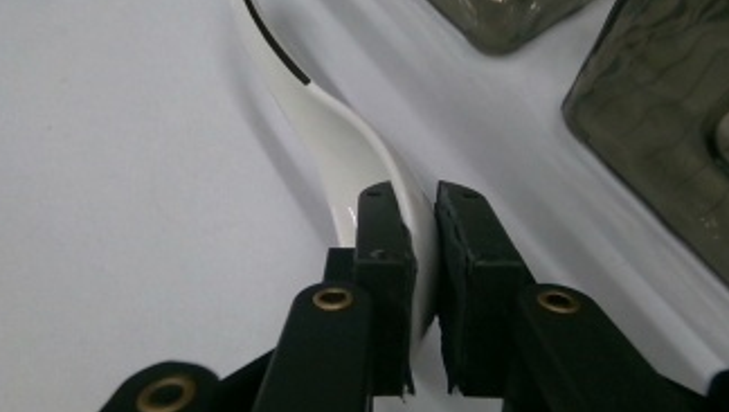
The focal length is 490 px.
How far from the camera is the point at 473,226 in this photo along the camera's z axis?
86mm

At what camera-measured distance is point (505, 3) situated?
0.138 meters

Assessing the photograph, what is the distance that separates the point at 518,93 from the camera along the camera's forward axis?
15.1 cm

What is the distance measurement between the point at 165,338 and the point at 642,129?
0.433 feet

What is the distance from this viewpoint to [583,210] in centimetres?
13.5

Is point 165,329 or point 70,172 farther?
point 70,172

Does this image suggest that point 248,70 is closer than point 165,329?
No

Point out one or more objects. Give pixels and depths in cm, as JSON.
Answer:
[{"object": "white ceramic spoon", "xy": [327, 122], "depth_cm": 12.6}]

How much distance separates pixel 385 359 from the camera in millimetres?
75

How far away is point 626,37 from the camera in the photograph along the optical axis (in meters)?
0.109

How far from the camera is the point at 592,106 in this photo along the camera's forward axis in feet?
0.427

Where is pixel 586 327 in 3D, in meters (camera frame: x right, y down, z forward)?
(0.029, 0.016, 0.064)

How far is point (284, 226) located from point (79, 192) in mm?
65

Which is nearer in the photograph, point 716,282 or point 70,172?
point 716,282

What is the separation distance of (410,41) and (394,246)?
0.338ft

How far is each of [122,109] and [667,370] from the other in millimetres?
173

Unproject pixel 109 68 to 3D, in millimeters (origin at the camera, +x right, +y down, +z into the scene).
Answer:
(-88, -47, 165)

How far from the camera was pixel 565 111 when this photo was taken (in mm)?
144
